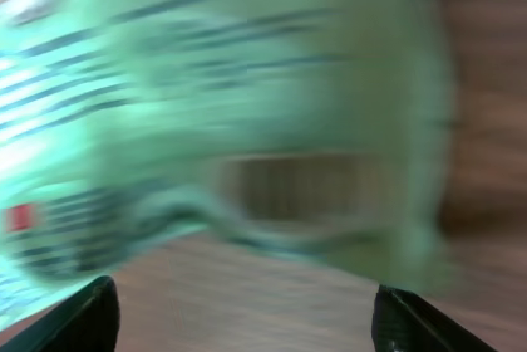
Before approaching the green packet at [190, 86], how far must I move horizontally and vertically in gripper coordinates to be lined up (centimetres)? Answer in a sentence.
Aligning the claw with the green packet at [190, 86] in gripper coordinates takes 1.1 centimetres left and 4.9 centimetres up.

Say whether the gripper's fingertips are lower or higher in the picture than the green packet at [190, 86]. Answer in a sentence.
The gripper's fingertips are lower in the picture.

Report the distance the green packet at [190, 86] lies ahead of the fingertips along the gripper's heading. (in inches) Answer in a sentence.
Counting only the direction the gripper points, the green packet at [190, 86] is ahead of the jaw tips by 0.4 inches.

